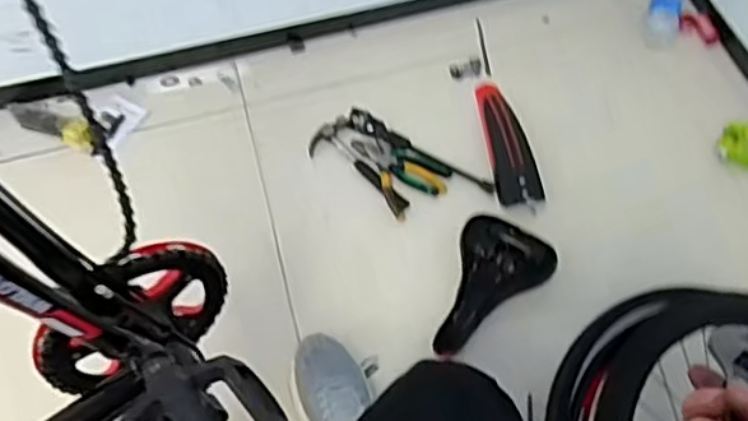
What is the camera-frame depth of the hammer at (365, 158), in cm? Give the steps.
Opposite edges: (312, 136), (409, 206)
Physical size parallel to the image plane ~ 21.0 cm
Size in the image = sqrt((409 - 312)**2 + (206 - 136)**2) = 120 px
Focal length ~ 740 px
Distance from the camera = focal length * physical size / size in the image = 740 * 21.0 / 120 = 129.5 cm
